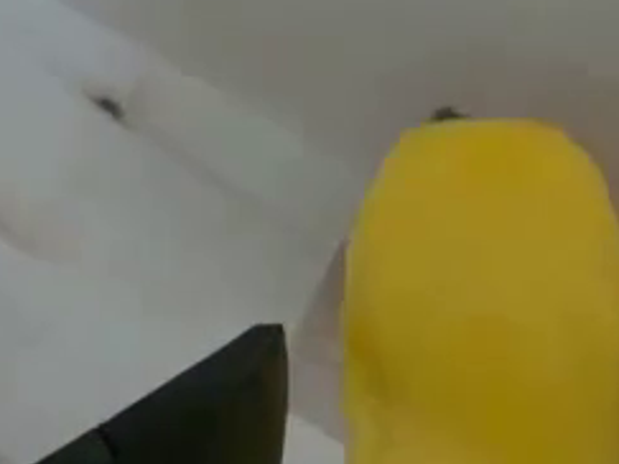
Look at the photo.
(1) Find the depth of the yellow lemon at (492, 302). I need it in millimetres. Roughly is fine. Just the number.
Solution: 107
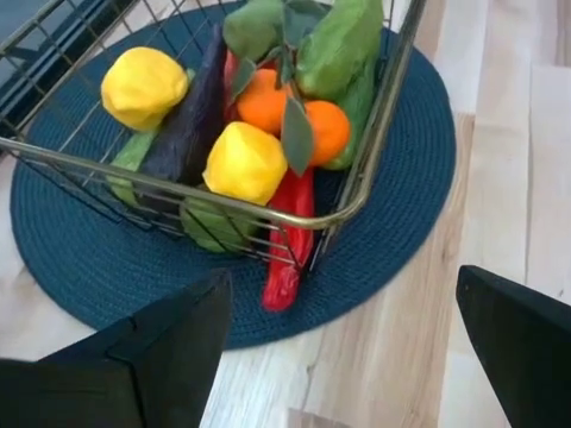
(2) Find the depth of the red pepper at (287, 256). I need it in millimetres. Roughly is fine. Just the number.
Solution: 241
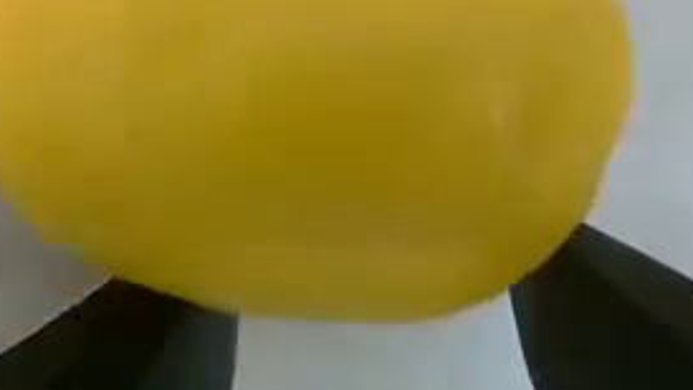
(3) Find the depth of the lemon at (287, 117). I need it in millimetres. Roughly is fine. Just the number.
Solution: 78
